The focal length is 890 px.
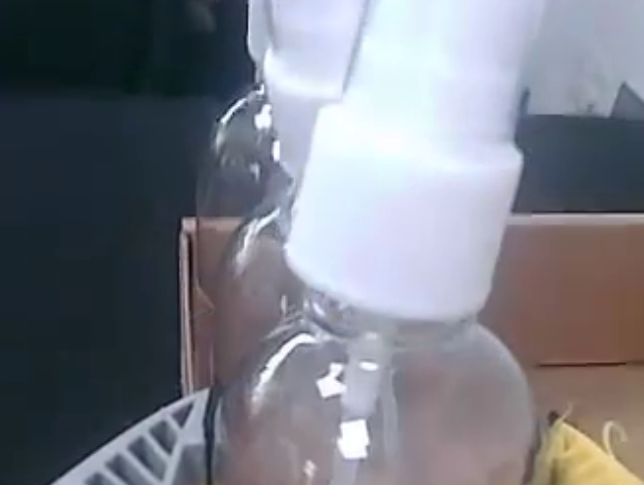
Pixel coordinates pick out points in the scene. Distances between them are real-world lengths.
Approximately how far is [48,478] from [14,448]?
0.014 meters

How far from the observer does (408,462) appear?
3.88 inches

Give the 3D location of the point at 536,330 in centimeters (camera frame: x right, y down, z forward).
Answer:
(6.2, 2.5, 25.8)

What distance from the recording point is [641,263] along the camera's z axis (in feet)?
0.815

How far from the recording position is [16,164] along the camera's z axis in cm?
34.7

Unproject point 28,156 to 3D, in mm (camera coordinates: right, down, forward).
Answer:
(-116, -34, 353)

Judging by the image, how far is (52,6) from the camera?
0.613m

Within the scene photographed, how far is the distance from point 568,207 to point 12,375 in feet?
0.765

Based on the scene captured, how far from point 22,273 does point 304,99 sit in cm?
21.0

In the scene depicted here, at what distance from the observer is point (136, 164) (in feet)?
1.178

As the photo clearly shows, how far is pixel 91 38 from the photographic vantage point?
0.639 m

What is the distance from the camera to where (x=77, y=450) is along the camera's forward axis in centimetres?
23.3

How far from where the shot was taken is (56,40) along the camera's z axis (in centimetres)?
63.1

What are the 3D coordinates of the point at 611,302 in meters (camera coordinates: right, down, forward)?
(0.082, 0.017, 0.255)

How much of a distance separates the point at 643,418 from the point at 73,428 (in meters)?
0.160

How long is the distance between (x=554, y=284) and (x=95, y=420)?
0.432ft

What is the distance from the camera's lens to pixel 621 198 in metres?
0.392
